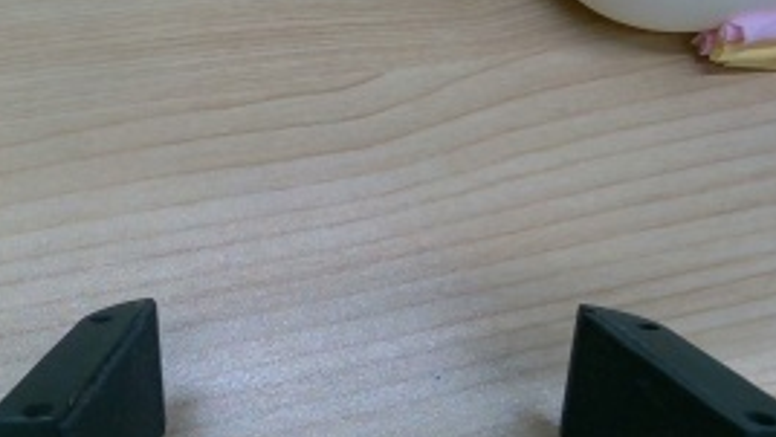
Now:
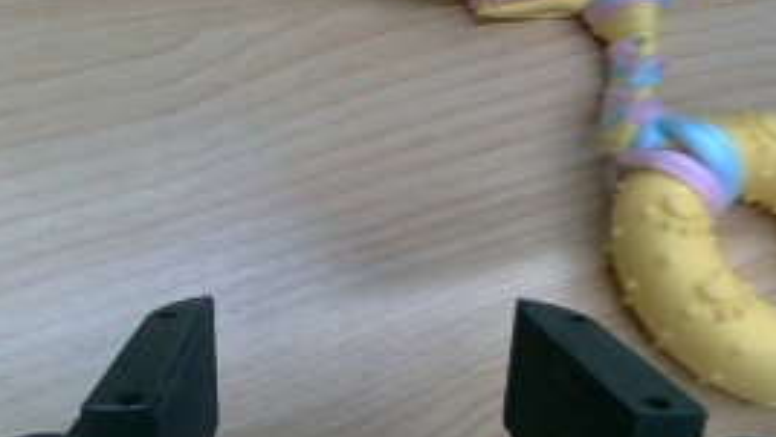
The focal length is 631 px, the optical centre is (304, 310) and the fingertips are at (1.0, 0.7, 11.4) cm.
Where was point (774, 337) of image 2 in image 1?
out of view
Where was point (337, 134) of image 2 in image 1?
[553, 182]
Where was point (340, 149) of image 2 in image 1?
[558, 198]
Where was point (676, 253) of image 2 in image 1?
out of view
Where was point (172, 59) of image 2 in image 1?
[361, 94]
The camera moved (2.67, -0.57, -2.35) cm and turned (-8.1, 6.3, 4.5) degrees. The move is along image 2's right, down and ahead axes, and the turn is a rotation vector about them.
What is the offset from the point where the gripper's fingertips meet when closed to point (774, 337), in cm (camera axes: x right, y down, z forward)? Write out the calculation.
Match in image 1: out of view, so can't triangulate
Depth ≈ 11.9 cm
Right of the camera = (x - centre x) * depth / focal length = (774 - 304) * 11.9 / 631 = 8.9 cm
Down from the camera = (y - centre y) * depth / focal length = (337 - 310) * 11.9 / 631 = 0.5 cm
From the fingertips = (right, down, depth) - fingertips = (8.9, 0.5, 11.9) - (1.0, 0.7, 11.4) = (7.9, -0.2, 0.5) cm
Between the fingers? no
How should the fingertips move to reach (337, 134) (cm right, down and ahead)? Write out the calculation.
Match in image 1: (553, 182)
Lens distortion: small
With the camera's turn undone = (553, 182) rotated by (8.1, -6.3, -4.5) degrees = (470, 75)
Disparity in x = 470 - 337 = 133 px
Pixels from centre = 470 - 304 = 166 px
Depth = (focal length * move right - pixels from centre * move ahead) / disparity = (631 * 2.67 - 166 * (-2.35)) / 133 = (1684.77 - (-390.1)) / 133 = 2074.87 / 133 = 15.6 cm
Right of the camera = (x - centre x) * depth / focal length = (337 - 304) * 15.6 / 631 = 0.8 cm
Down from the camera = (y - centre y) * depth / focal length = (134 - 310) * 15.6 / 631 = -4.4 cm
From the fingertips = (right, down, depth) - fingertips = (0.8, -4.4, 15.6) - (1.0, 0.7, 11.4) = (-0.2, -5.1, 4.2) cm
Between the fingers? no
